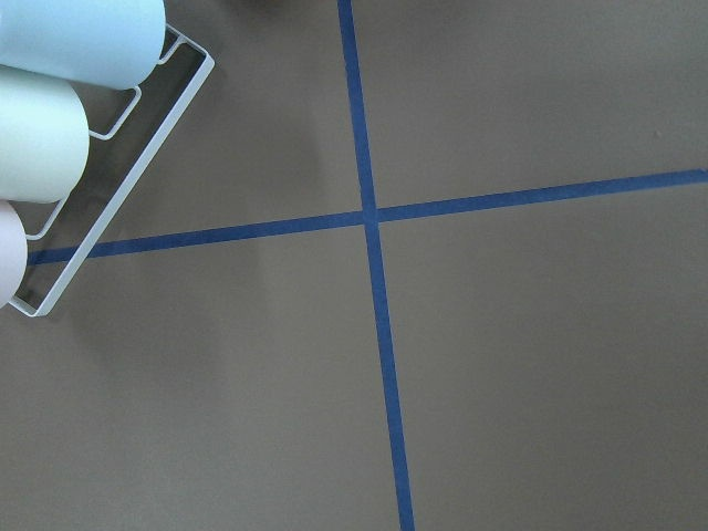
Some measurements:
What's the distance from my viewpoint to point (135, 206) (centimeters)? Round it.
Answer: approx. 37 cm
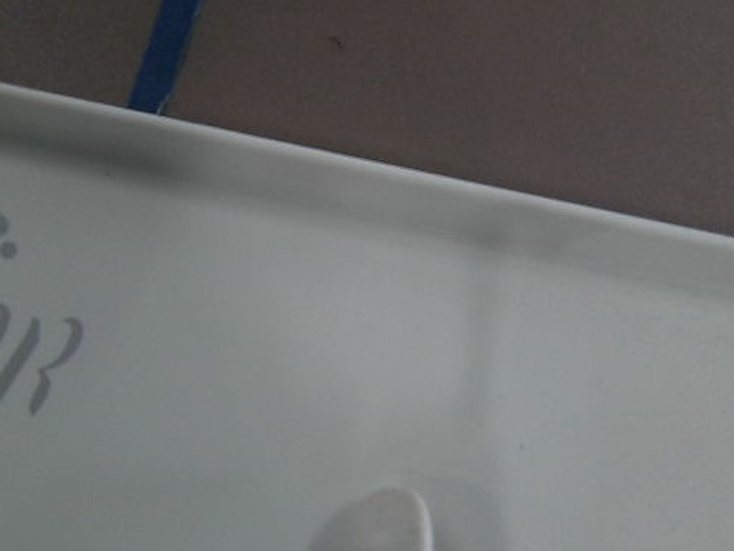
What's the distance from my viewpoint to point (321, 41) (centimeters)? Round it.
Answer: approx. 18 cm
